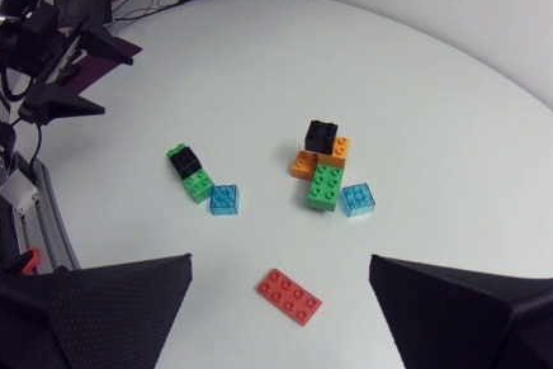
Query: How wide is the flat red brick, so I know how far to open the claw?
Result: around 1.2 inches
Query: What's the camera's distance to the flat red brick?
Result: around 11.0 inches
